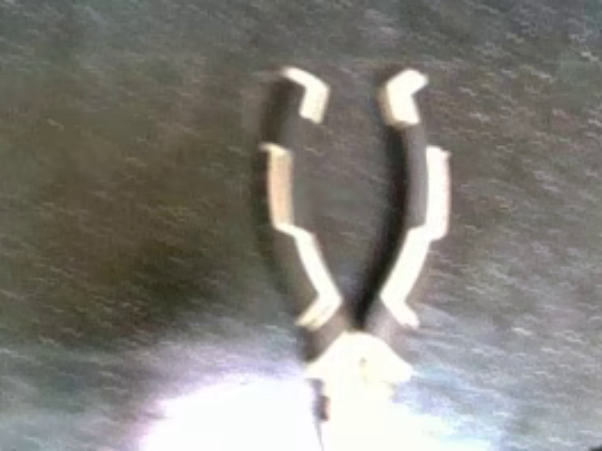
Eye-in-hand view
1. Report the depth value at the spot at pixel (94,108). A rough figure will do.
About 0.24 m.
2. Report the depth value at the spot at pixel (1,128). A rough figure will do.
About 0.23 m.
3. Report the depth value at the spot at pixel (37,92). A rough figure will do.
About 0.24 m.
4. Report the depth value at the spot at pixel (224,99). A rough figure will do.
About 0.25 m.
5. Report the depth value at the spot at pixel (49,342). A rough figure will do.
About 0.23 m.
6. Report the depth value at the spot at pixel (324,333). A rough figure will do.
About 0.25 m.
